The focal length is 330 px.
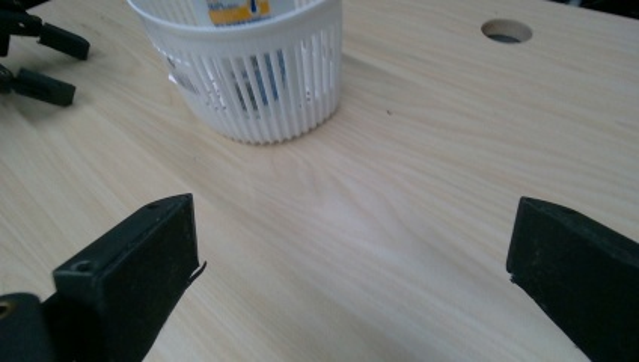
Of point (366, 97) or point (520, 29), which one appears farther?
point (520, 29)

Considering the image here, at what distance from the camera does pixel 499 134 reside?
0.25m

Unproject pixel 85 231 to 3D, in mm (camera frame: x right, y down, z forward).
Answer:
(-165, 36, 230)

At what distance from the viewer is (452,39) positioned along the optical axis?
13.12 inches

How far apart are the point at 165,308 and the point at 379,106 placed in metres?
0.24

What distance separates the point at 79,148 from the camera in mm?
281

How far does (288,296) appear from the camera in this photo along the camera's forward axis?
19.3 centimetres

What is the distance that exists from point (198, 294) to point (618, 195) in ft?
0.91

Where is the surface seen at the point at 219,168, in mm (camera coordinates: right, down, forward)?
(-77, -10, 255)

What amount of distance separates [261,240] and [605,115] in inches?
11.14

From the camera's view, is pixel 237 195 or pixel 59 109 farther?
pixel 59 109

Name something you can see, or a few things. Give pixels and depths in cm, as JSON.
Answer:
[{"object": "basket", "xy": [256, 74], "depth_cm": 21.1}]

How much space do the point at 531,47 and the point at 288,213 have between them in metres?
0.29

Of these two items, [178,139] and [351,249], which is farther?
[178,139]

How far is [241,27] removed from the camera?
181 millimetres

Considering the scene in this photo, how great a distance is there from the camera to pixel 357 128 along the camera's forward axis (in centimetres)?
26.9

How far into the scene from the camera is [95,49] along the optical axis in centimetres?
37.6

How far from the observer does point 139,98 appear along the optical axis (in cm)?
31.4
